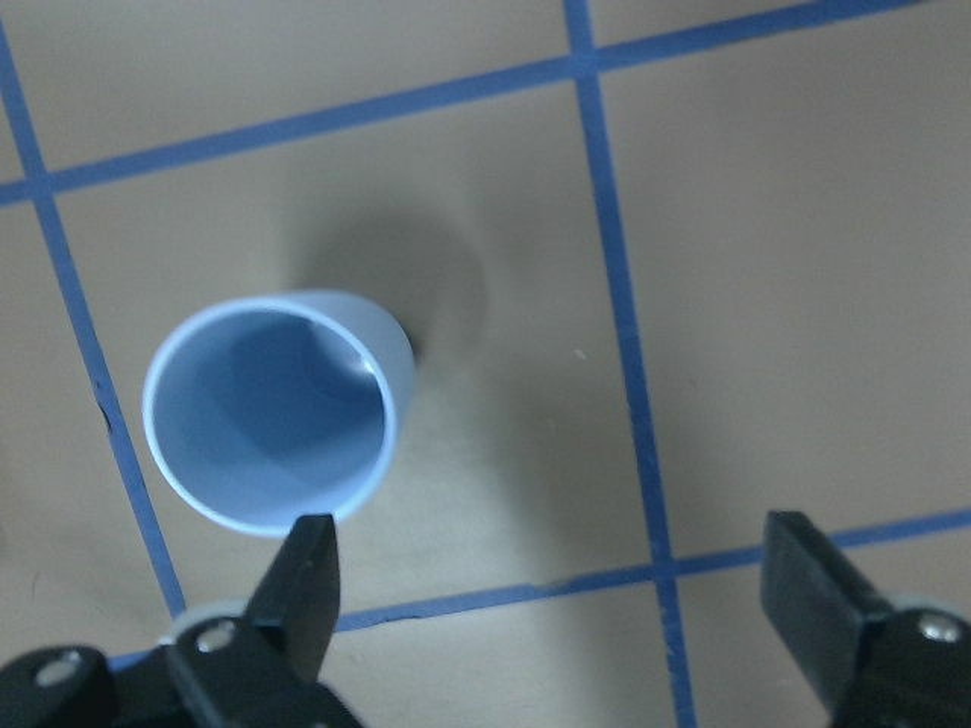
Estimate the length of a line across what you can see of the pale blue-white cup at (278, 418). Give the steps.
Actual size ≈ 8.1 cm
Edge pixels: (278, 294), (278, 536)
Size in the image = 536 - 294 = 242 px
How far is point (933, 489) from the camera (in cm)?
32.6
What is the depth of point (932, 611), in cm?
10.4
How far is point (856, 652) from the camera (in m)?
0.11
